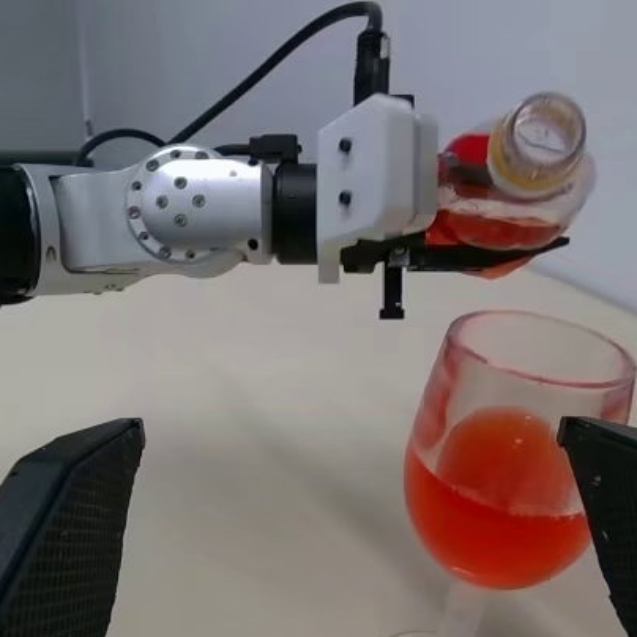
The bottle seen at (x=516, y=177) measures 5.6 centimetres across.
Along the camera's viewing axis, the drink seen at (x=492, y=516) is 19.7 centimetres out.
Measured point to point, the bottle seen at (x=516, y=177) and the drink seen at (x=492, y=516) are 12.1 centimetres apart.
